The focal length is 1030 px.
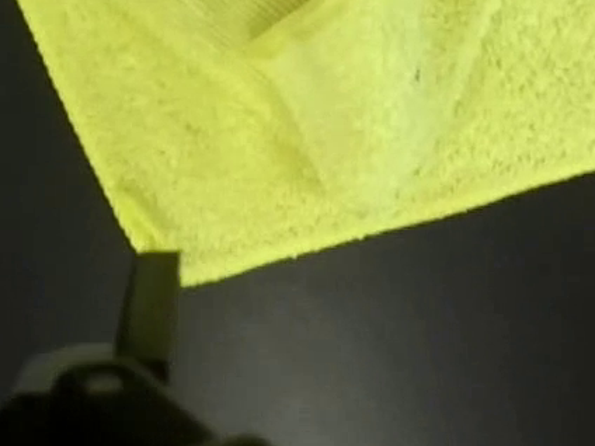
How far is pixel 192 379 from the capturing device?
0.283 meters

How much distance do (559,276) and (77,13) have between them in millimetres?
140

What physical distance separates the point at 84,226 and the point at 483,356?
115 millimetres

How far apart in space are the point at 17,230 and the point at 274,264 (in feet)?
0.236

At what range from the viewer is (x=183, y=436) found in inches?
4.19

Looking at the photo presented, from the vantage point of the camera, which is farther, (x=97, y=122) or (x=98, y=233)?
(x=98, y=233)

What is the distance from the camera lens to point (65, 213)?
0.278 meters

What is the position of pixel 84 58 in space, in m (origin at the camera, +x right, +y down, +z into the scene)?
(-0.053, -0.041, 0.250)

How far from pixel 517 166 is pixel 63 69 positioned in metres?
0.115

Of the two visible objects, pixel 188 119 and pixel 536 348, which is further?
pixel 536 348

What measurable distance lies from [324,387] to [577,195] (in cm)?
8.4

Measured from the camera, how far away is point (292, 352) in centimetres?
28.1

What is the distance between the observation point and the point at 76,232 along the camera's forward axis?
0.280 metres

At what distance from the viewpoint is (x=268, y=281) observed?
0.273m

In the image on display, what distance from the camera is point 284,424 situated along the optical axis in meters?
0.290

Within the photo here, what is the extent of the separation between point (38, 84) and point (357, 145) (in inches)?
3.31

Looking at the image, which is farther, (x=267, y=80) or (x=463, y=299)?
(x=463, y=299)

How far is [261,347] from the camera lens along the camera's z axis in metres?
0.281

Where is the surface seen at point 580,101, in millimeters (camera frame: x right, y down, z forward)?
(67, -29, 247)

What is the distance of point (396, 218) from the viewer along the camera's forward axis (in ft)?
0.852

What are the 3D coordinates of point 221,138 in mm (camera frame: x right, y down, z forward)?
(-19, -21, 252)
